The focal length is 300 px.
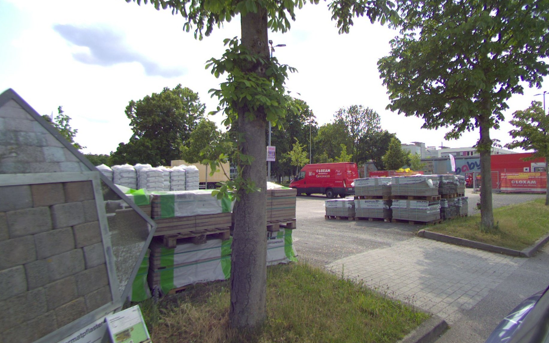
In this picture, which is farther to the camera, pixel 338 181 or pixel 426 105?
pixel 338 181

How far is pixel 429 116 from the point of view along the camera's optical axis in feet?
25.1

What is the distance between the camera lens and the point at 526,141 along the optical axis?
14.3 m

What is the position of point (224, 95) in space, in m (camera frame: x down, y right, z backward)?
(-0.57, -0.39, -2.32)

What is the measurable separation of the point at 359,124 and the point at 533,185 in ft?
144

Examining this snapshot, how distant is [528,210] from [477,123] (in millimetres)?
5181

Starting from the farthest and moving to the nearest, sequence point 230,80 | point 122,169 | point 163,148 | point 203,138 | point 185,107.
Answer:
point 185,107 → point 163,148 → point 203,138 → point 122,169 → point 230,80

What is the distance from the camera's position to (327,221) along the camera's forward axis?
33.1ft

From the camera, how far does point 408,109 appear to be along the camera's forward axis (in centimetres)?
799

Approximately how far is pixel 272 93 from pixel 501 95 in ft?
23.0

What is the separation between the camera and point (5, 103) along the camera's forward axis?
1.61m

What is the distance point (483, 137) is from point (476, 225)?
212 cm

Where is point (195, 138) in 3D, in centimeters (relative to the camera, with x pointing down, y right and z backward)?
(-224, -551, -2078)

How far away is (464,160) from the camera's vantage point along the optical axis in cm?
7964

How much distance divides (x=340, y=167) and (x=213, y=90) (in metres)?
20.1

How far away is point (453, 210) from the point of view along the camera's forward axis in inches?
374

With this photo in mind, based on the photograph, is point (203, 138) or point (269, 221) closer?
point (269, 221)

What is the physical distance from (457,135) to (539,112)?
25.8 feet

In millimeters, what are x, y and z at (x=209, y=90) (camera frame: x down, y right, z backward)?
(-645, -533, -2458)

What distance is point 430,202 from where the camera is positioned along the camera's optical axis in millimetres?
8884

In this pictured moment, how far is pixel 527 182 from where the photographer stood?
2692cm

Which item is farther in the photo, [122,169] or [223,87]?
[122,169]

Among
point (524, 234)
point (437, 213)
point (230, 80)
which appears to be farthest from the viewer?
point (437, 213)
